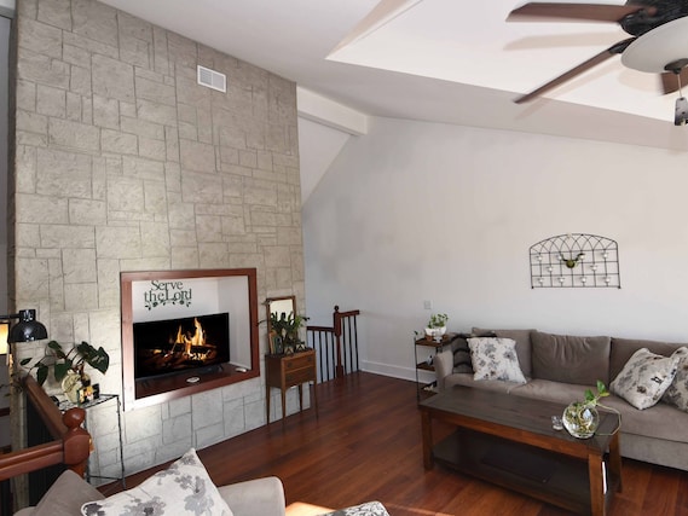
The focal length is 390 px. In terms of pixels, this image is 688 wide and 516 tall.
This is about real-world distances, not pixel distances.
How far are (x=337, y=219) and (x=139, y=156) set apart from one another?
3403 millimetres

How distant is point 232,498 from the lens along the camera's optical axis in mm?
1672

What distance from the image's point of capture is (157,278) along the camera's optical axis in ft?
11.1

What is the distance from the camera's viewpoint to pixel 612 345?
3.50m

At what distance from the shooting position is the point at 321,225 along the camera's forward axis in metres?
6.60

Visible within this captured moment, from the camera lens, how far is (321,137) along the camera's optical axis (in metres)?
5.70

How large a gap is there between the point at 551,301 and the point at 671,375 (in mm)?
1401

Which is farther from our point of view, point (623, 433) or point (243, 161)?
point (243, 161)

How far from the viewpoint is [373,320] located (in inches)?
229

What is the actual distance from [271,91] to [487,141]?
2.57 meters

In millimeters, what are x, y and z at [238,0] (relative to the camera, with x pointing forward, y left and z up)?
(2707, 726, 1787)

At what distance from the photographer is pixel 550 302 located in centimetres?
414

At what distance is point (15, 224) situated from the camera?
9.04ft

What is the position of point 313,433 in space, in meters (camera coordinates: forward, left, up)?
(3.78, 0.29, -1.71)

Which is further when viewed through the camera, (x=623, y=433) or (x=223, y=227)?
(x=223, y=227)

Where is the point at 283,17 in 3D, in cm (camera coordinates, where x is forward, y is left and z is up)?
(282, 44, 175)

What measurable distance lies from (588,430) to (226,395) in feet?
9.99

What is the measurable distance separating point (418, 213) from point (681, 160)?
9.13 ft

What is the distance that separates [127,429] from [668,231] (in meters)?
4.98

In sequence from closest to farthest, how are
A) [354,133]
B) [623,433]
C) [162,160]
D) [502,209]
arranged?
[623,433] < [162,160] < [502,209] < [354,133]

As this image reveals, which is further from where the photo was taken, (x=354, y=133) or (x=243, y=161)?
(x=354, y=133)

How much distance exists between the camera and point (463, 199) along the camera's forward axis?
15.8ft

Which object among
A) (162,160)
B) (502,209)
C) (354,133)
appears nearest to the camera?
(162,160)
